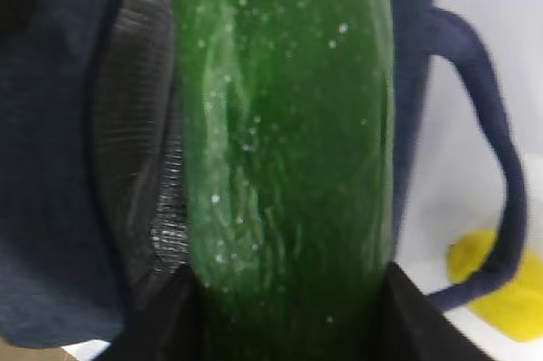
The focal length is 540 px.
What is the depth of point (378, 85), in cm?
9.4
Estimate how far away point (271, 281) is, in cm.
9.5
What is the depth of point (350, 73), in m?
0.091
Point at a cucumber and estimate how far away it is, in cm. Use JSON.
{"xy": [289, 163], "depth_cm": 9.1}
